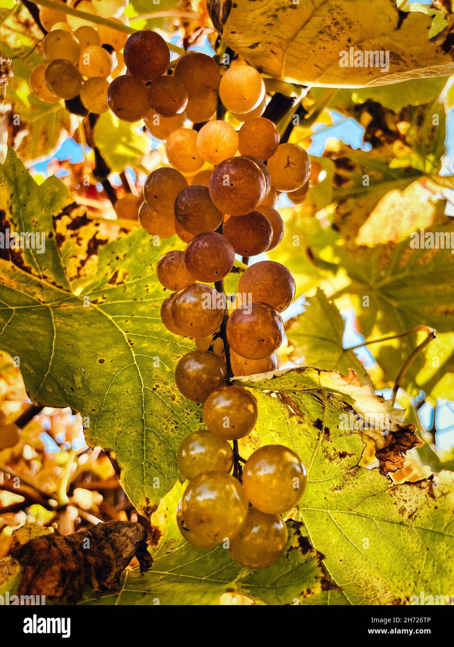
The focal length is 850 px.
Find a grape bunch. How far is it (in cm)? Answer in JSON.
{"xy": [212, 233], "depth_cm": 21.4}
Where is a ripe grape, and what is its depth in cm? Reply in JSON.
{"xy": [214, 506], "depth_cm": 18.8}
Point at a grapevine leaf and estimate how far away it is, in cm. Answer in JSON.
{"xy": [221, 572], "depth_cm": 23.0}
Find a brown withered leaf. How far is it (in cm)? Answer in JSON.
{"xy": [80, 561], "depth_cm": 22.6}
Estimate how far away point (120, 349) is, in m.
0.262
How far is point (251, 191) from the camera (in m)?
0.210
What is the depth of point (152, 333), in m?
0.264
